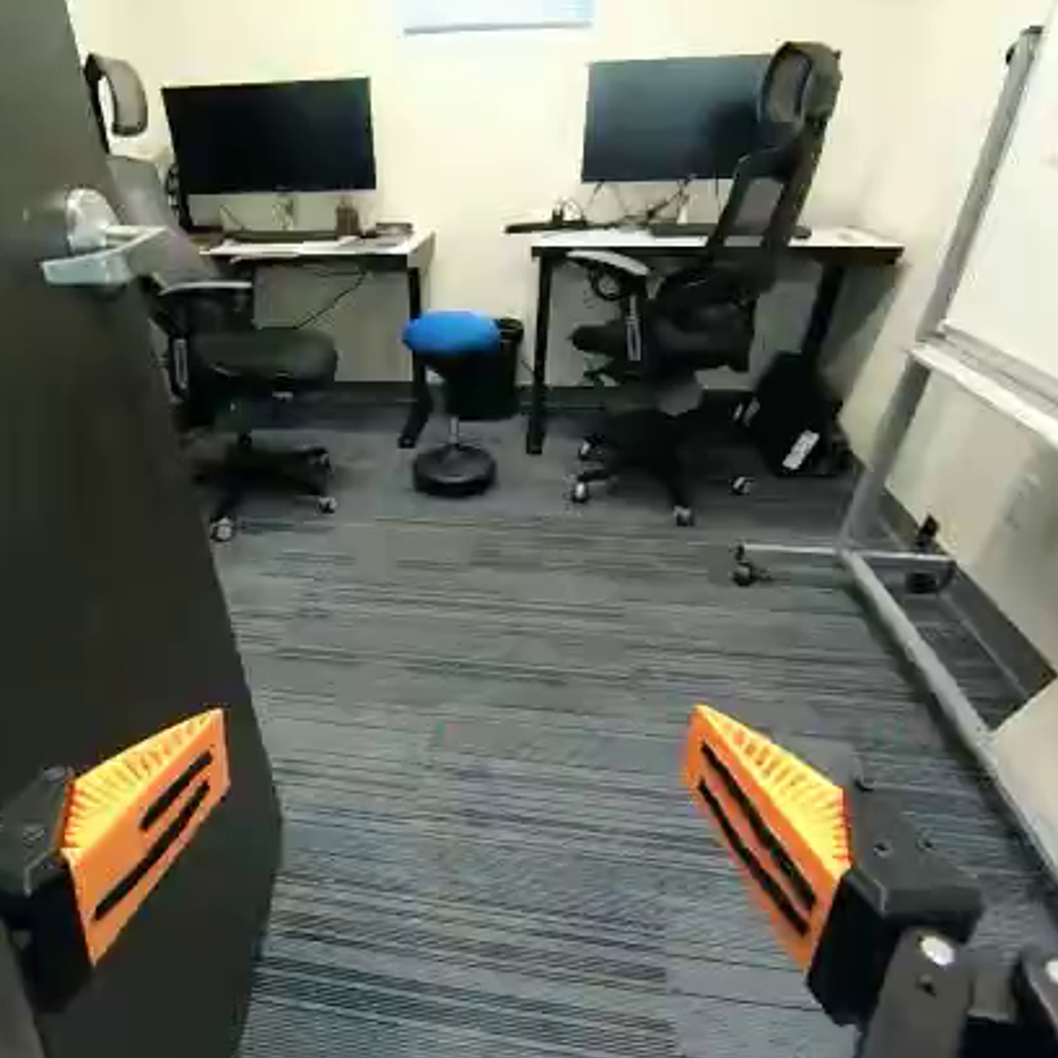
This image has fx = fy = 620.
Say the depth of the round blue stool.
=> Approx. 1.92 m.
What is the longest measurement of the monitor seen at 258,136?
=> Approx. 0.79 m.
What's the distance to the monitor seen at 258,136 from the camera position?
=> Approx. 2.36 m.
